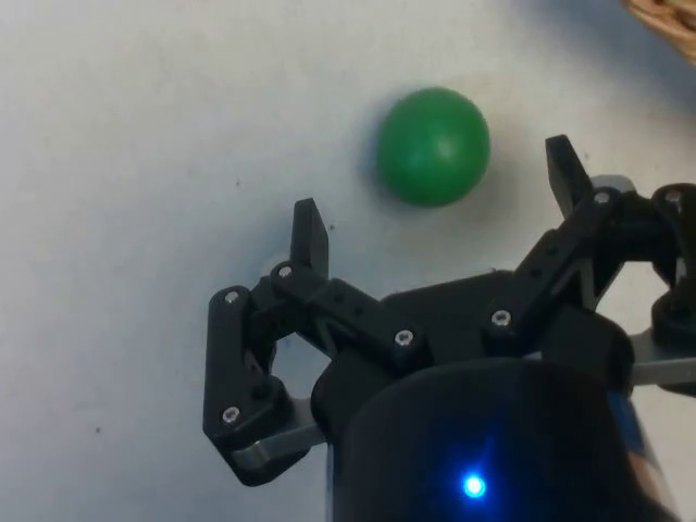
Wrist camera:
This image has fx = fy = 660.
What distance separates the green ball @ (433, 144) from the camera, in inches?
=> 9.2
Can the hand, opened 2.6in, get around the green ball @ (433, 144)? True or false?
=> True
